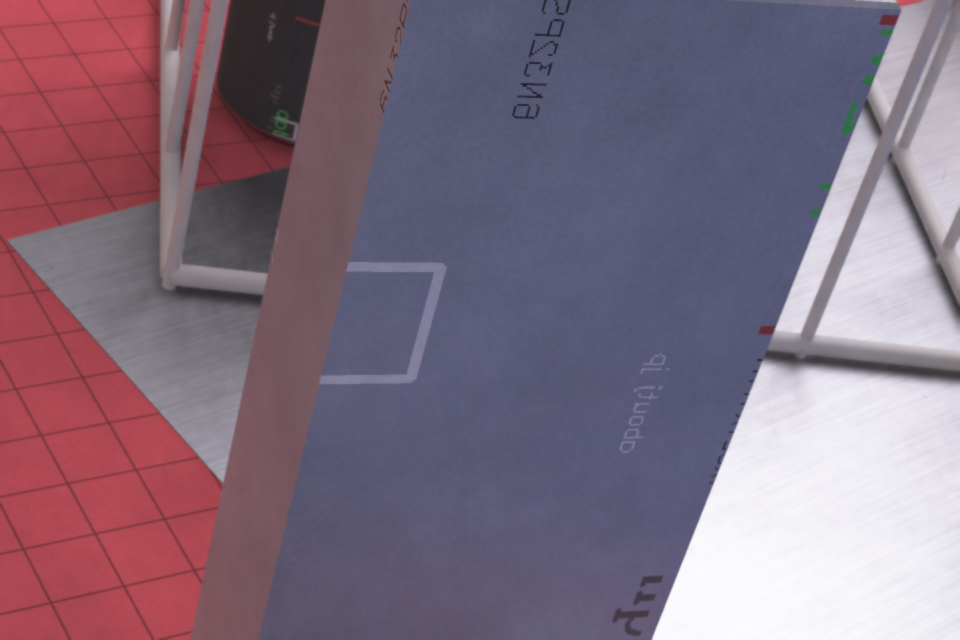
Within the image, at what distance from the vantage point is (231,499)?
420mm

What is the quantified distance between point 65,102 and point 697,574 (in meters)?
0.22

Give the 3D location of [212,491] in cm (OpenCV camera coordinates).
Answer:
(-6.0, 3.8, 49.0)

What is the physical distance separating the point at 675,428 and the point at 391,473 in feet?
0.17

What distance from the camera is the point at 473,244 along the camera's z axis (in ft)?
1.16

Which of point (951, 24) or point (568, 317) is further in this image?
point (951, 24)

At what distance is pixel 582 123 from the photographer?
1.129 feet

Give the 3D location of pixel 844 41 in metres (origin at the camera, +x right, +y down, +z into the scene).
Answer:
(0.058, -0.044, 0.348)

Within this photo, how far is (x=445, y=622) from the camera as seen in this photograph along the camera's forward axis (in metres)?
0.41

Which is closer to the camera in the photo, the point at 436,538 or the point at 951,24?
the point at 436,538

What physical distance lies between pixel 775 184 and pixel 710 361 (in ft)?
0.13

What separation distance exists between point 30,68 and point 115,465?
159 mm

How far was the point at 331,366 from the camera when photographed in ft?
1.19

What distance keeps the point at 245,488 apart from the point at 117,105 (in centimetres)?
21.7

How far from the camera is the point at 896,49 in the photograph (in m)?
0.73

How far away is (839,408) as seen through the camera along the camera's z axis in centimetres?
56.6

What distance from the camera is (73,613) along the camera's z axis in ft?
1.49

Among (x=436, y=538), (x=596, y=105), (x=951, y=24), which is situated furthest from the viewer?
(x=951, y=24)

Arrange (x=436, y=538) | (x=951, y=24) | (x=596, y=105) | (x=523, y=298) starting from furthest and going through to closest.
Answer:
(x=951, y=24) → (x=436, y=538) → (x=523, y=298) → (x=596, y=105)

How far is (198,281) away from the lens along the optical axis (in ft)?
1.77

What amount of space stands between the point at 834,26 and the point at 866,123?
0.34 metres

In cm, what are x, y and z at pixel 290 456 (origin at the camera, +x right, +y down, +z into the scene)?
(-3.3, 2.4, 38.1)
